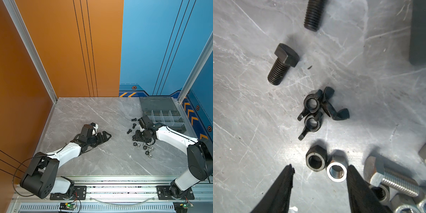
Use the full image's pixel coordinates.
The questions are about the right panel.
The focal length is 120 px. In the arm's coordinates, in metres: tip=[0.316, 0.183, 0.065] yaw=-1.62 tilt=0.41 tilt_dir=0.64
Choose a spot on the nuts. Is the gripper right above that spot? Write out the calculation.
Nuts: at (336, 170)
Going straight down, the gripper lands at: (329, 141)
Gap right in the picture ~ 0.011 m
Gap up in the picture ~ -0.031 m
Picture right, in the arm's axes = (cos(yaw), sin(yaw)) = (cos(-1.62), sin(-1.62)) = (-0.049, -0.999)
Picture up, in the arm's axes = (-sin(yaw), cos(yaw)) = (0.999, -0.049)
Move = gap right * picture right + gap up * picture up = 0.011 * (-0.049, -0.999) + (-0.031) * (0.999, -0.049) = (-0.032, -0.009) m
Target = tip + move = (0.316, 0.183) + (-0.032, -0.009) = (0.284, 0.174) m
Length of the move = sqrt((-0.032)**2 + (-0.009)**2) = 0.033 m
Lined up (within 0.02 m)? 0.033 >= 0.02, so no
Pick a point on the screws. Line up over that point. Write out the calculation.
Screws: at (283, 64)
Going straight down, the gripper lands at: (329, 141)
Gap right in the picture ~ -0.045 m
Gap up in the picture ~ 0.083 m
Picture right, in the arm's axes = (cos(yaw), sin(yaw)) = (cos(-1.62), sin(-1.62)) = (-0.049, -0.999)
Picture up, in the arm's axes = (-sin(yaw), cos(yaw)) = (0.999, -0.049)
Move = gap right * picture right + gap up * picture up = -0.045 * (-0.049, -0.999) + 0.083 * (0.999, -0.049) = (0.085, 0.041) m
Target = tip + move = (0.316, 0.183) + (0.085, 0.041) = (0.401, 0.224) m
Length of the move = sqrt(0.085**2 + 0.041**2) = 0.094 m
Lined up to begin with (within 0.02 m)? 0.094 >= 0.02, so no
